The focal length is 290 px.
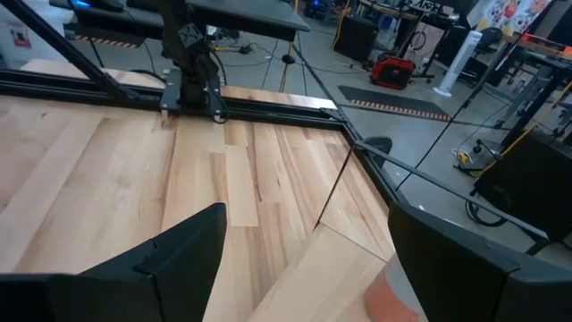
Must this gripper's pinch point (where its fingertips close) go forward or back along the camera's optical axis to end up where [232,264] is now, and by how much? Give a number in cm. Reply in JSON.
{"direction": "forward", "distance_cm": 26.4}

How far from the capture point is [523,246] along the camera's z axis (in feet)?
6.120

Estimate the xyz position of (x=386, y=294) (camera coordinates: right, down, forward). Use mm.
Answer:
(103, 131, 288)

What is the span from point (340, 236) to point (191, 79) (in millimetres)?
436

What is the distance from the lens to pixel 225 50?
3.496m

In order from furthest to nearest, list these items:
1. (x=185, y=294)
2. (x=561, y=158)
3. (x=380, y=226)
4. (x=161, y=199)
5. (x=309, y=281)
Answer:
(x=561, y=158) → (x=380, y=226) → (x=161, y=199) → (x=309, y=281) → (x=185, y=294)

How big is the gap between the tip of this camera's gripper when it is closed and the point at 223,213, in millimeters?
32

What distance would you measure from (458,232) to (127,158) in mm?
509

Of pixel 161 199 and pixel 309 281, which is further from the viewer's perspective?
pixel 161 199

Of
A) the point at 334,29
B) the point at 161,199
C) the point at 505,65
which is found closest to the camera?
the point at 161,199

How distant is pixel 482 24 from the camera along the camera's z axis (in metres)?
4.548

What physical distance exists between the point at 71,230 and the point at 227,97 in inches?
17.31

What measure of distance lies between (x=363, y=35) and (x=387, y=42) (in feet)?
1.746

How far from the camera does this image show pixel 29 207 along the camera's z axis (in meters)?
0.366

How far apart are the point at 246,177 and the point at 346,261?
0.765ft

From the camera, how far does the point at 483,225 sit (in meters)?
1.962

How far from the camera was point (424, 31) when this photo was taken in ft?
13.793

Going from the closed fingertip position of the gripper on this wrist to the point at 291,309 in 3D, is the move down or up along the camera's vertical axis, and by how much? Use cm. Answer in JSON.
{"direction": "down", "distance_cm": 13.2}

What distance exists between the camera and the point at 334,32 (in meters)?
5.304

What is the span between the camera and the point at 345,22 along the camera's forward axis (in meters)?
4.506

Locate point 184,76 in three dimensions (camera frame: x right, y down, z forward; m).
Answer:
(-0.206, -0.181, 0.601)

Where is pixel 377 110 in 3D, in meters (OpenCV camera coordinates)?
(1.048, -0.591, 3.235)

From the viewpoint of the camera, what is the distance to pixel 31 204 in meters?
0.371

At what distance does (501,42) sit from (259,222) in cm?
547.8

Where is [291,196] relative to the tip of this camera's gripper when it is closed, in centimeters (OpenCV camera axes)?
(0.3, 3.9, 39.7)

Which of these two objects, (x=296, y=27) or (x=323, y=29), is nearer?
(x=296, y=27)

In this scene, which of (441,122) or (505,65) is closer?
(441,122)
